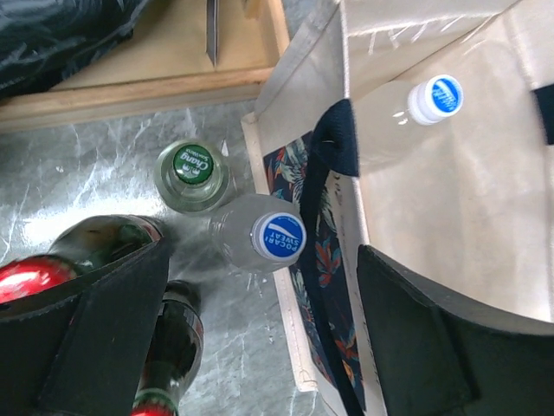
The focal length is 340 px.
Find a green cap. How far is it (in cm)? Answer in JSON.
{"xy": [193, 160], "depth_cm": 22.9}
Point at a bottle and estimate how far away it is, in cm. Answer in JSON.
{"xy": [258, 231], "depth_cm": 20.2}
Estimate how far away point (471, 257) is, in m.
0.29
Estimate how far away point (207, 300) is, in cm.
39.3
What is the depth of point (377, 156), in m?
0.30
